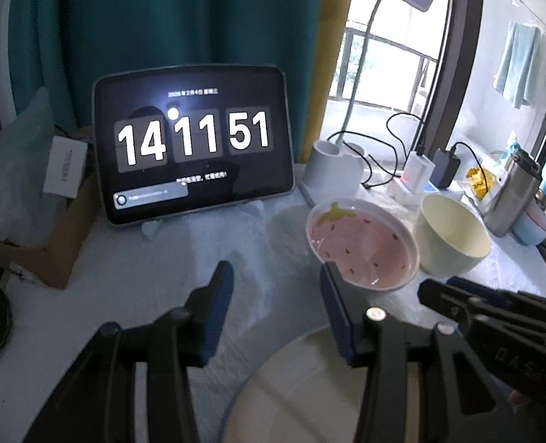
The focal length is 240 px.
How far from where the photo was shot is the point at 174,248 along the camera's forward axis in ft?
0.81

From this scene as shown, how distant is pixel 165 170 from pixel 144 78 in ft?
0.38

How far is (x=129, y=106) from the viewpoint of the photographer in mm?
213

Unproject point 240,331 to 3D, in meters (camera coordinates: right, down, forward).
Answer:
(-0.028, 0.096, 0.193)

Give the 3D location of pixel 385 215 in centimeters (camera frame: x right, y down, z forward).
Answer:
(12.7, -0.5, 25.2)

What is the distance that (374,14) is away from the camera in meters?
0.19

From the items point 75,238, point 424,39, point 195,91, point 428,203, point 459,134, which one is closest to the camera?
point 75,238

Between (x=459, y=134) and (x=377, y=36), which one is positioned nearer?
(x=377, y=36)

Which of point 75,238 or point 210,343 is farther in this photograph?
point 75,238

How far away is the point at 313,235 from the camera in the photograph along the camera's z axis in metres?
0.24

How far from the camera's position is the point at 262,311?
8.27 inches

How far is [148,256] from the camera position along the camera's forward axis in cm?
23.2

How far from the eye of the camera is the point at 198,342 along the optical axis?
69mm

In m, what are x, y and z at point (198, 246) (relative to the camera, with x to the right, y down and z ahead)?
(-0.081, 0.028, 0.253)

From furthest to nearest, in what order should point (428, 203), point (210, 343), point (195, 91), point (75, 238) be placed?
point (428, 203)
point (195, 91)
point (75, 238)
point (210, 343)

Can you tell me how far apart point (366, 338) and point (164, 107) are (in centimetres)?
27.8

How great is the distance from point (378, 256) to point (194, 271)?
0.659ft

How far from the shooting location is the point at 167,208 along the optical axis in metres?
0.26

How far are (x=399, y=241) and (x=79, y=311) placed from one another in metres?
0.34

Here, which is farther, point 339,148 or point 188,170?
point 339,148

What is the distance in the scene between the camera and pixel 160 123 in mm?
235

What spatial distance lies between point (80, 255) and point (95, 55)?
0.27 metres

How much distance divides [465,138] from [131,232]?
278.9 centimetres
